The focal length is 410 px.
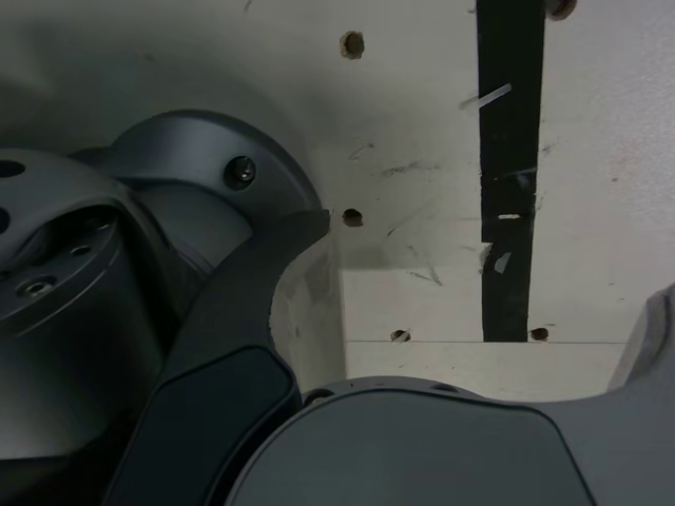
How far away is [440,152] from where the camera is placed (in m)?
0.156

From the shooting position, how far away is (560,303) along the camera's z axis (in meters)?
0.183

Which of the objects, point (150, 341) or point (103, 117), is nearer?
point (150, 341)

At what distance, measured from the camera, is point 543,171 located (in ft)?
0.501

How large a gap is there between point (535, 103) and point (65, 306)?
0.150m

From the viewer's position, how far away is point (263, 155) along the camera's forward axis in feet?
0.530

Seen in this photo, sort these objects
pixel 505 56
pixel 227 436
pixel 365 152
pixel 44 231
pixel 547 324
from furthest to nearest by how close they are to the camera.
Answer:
pixel 547 324 → pixel 365 152 → pixel 505 56 → pixel 44 231 → pixel 227 436

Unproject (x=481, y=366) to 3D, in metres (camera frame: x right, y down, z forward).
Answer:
(0.076, 0.059, 0.213)

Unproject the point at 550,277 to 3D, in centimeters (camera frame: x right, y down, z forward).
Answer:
(9.3, 1.0, 17.7)

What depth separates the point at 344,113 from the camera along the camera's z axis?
6.12 inches

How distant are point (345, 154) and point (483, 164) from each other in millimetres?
53

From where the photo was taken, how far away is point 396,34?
138 millimetres

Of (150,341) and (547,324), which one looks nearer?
(150,341)

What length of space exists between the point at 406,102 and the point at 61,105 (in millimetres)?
148

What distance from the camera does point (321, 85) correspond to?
0.152m

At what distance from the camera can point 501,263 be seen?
0.177 m

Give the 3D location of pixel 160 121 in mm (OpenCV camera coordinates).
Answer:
(-69, -52, 162)

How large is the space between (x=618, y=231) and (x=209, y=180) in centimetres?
16.1

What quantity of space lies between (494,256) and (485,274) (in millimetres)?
10

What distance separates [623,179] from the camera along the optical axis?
0.149 meters

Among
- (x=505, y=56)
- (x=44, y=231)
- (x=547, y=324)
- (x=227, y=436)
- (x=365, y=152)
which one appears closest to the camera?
(x=227, y=436)

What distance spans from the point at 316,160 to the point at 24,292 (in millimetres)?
114

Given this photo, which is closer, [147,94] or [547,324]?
[147,94]
